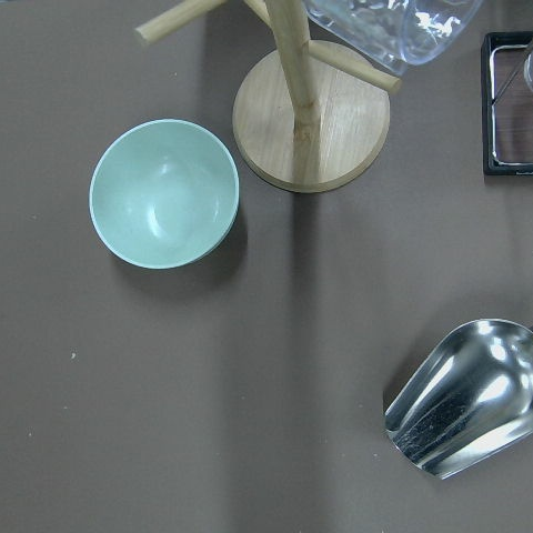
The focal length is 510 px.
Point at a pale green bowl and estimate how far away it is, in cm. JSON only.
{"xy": [163, 200], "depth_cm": 49.6}
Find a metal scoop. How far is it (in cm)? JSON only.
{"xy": [484, 389], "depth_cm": 42.4}
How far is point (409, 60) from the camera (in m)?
0.211
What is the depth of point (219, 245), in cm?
49.2
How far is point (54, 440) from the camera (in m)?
0.484
